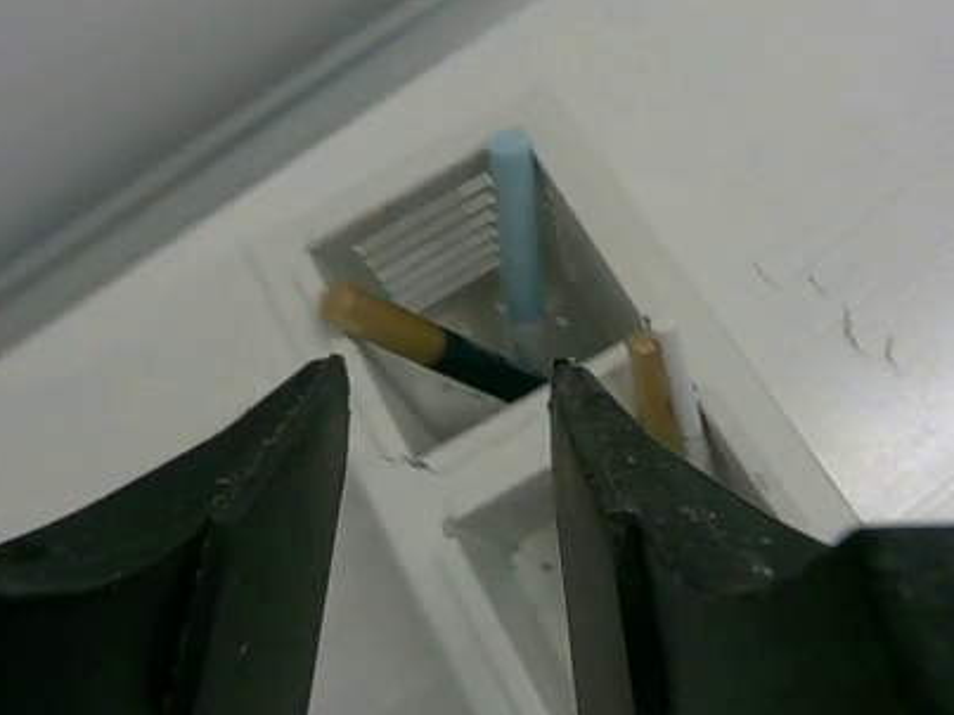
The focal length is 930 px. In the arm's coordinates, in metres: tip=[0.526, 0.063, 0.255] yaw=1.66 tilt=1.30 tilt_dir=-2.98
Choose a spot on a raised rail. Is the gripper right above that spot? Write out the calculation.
Raised rail: pixel (434, 27)
Going straight down, the gripper lands at: (614, 549)
Gap right in the picture: about -0.073 m
Gap up in the picture: about 0.257 m
Picture right, in the arm's axes = (cos(yaw), sin(yaw)) = (cos(1.66), sin(1.66)) = (-0.089, 0.996)
Picture up, in the arm's axes = (-sin(yaw), cos(yaw)) = (-0.996, -0.089)
Move = gap right * picture right + gap up * picture up = -0.073 * (-0.089, 0.996) + 0.257 * (-0.996, -0.089) = (-0.249, -0.096) m
New position = tip + move = (0.526, 0.063) + (-0.249, -0.096) = (0.277, -0.033) m
Distance to move = sqrt((-0.249)^2 + (-0.096)^2) = 0.267 m
Lined up (within 0.02 m)? 0.267 >= 0.02, so no
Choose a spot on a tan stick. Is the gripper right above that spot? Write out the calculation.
Tan stick: pixel (649, 384)
Going straight down, the gripper lands at: (614, 549)
Gap right in the picture: about 0.027 m
Gap up in the picture: about 0.024 m
Picture right, in the arm's axes = (cos(yaw), sin(yaw)) = (cos(1.66), sin(1.66)) = (-0.089, 0.996)
Picture up, in the arm's axes = (-sin(yaw), cos(yaw)) = (-0.996, -0.089)
Move = gap right * picture right + gap up * picture up = 0.027 * (-0.089, 0.996) + 0.024 * (-0.996, -0.089) = (-0.026, 0.025) m
New position = tip + move = (0.526, 0.063) + (-0.026, 0.025) = (0.500, 0.088) m
Distance to move = sqrt((-0.026)^2 + 0.025^2) = 0.036 m
Lined up (within 0.02 m)? 0.036 >= 0.02, so no
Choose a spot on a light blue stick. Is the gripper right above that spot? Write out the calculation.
Light blue stick: pixel (512, 221)
Going straight down, the gripper lands at: (614, 549)
Gap right in the picture: about -0.012 m
Gap up in the picture: about 0.085 m
Picture right, in the arm's axes = (cos(yaw), sin(yaw)) = (cos(1.66), sin(1.66)) = (-0.089, 0.996)
Picture up, in the arm's axes = (-sin(yaw), cos(yaw)) = (-0.996, -0.089)
Move = gap right * picture right + gap up * picture up = -0.012 * (-0.089, 0.996) + 0.085 * (-0.996, -0.089) = (-0.084, -0.020) m
New position = tip + move = (0.526, 0.063) + (-0.084, -0.020) = (0.442, 0.043) m
Distance to move = sqrt((-0.084)^2 + (-0.020)^2) = 0.086 m
Lined up (within 0.02 m)? 0.086 >= 0.02, so no
